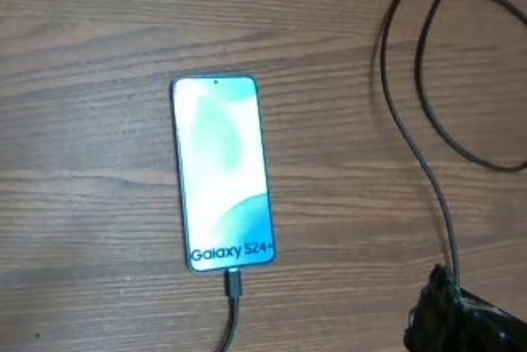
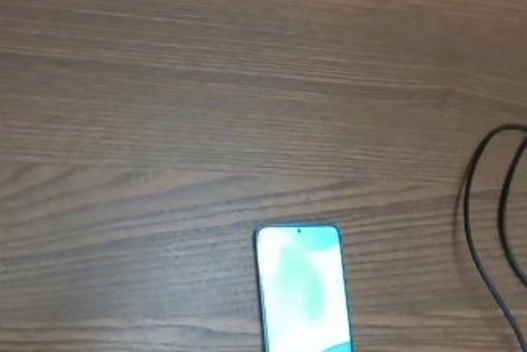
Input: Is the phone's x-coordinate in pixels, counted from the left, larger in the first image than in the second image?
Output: No.
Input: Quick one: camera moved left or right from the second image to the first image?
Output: Right.
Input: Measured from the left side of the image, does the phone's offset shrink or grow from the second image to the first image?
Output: Shrink.
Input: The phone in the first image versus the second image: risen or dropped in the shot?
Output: Risen.
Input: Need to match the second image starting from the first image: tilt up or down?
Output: Up.
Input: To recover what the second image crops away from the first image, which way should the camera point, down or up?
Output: Down.
